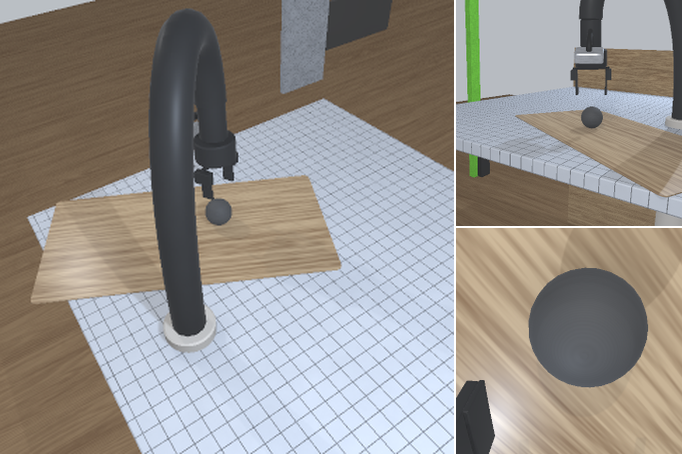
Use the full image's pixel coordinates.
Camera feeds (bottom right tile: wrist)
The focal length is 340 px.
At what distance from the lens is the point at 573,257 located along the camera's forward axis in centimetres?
17.4

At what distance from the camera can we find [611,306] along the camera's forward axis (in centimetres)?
13.4

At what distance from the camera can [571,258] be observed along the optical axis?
17.5cm

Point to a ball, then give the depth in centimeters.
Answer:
[587, 326], 13.2 centimeters

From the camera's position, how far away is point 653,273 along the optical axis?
0.173 meters

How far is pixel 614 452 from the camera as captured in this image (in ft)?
0.764

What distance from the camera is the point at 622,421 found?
21.9cm

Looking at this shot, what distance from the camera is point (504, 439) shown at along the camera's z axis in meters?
0.239
